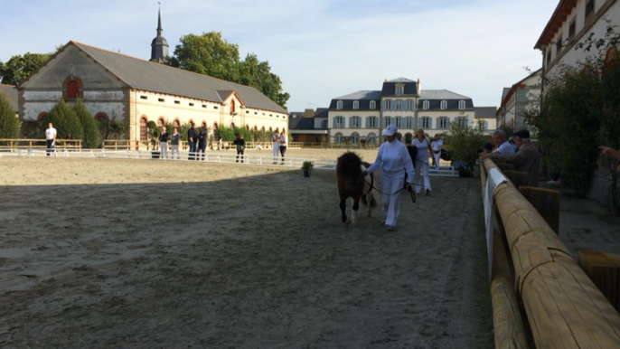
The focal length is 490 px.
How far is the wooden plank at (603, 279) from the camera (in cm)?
185.6
